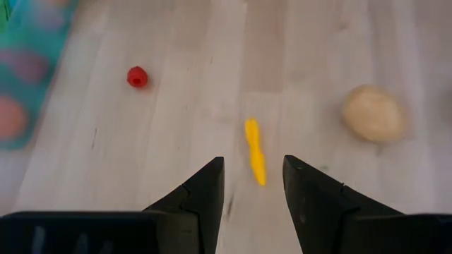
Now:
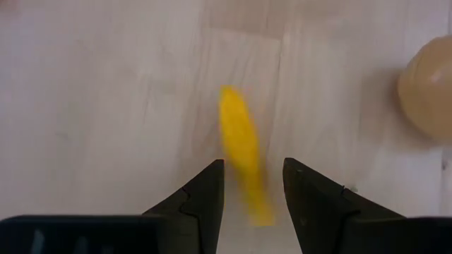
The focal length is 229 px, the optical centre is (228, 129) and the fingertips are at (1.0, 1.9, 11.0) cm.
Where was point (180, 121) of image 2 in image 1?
[231, 138]
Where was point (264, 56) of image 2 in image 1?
[273, 102]
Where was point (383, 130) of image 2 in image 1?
[337, 136]
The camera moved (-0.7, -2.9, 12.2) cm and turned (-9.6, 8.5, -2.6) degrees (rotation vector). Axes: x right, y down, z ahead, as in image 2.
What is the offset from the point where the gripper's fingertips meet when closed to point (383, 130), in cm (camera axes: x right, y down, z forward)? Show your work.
In image 1: (337, 136)
Lens distortion: small
Corrected for the turn = (337, 136) rotated by (9.6, -8.5, 2.6) degrees = (299, 102)
Parallax in x = 299 - 383 = -84 px
Pixels from centre = 299 - 228 = 71 px
Depth = (focal length * move right - pixels from centre * move ahead) / parallax = (229 * (-0.7) - 71 * 12.2) / (-84) = (-160.3 - 866.2) / (-84) = -1026.5 / (-84) = 12.2 cm
Right of the camera = (x - centre x) * depth / focal length = (383 - 228) * 12.2 / 229 = 8.3 cm
Down from the camera = (y - centre y) * depth / focal length = (130 - 129) * 12.2 / 229 = 0.1 cm
From the fingertips = (right, down, depth) - fingertips = (8.3, 0.1, 12.2) - (1.0, 1.9, 11.0) = (7.3, -1.8, 1.2) cm
Between the fingers? no
